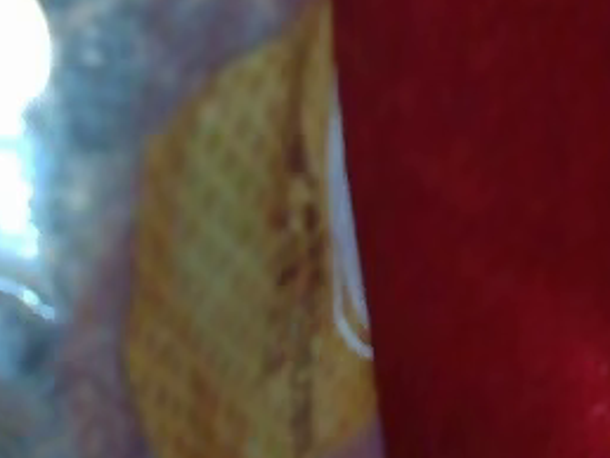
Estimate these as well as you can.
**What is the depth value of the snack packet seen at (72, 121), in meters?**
0.075 meters

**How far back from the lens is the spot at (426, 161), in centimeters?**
11.1 centimeters

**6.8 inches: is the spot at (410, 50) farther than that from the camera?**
no

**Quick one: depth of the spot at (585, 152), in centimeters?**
11.1 centimeters

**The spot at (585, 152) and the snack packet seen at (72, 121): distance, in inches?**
2.0 inches

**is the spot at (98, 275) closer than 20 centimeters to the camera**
yes

